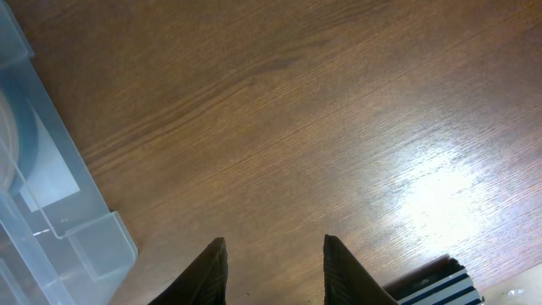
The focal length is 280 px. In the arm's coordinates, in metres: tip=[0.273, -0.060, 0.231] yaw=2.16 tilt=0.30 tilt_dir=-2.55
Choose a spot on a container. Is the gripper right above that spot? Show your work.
Container: pixel (69, 251)
Going straight down, the gripper lands at: (269, 154)
Gap right in the picture ~ -0.258 m
Gap up in the picture ~ -0.129 m
Picture right, in the arm's axes = (cos(yaw), sin(yaw)) = (cos(2.16), sin(2.16)) = (-0.556, 0.831)
Picture up, in the arm's axes = (-sin(yaw), cos(yaw)) = (-0.831, -0.556)
Move = gap right * picture right + gap up * picture up = -0.258 * (-0.556, 0.831) + (-0.129) * (-0.831, -0.556) = (0.251, -0.143) m
Goal = tip + move = (0.273, -0.060) + (0.251, -0.143) = (0.524, -0.203) m
Length of the move = sqrt(0.251**2 + (-0.143)**2) = 0.289 m
Lined up (within 0.02 m)? 0.289 >= 0.02, so no
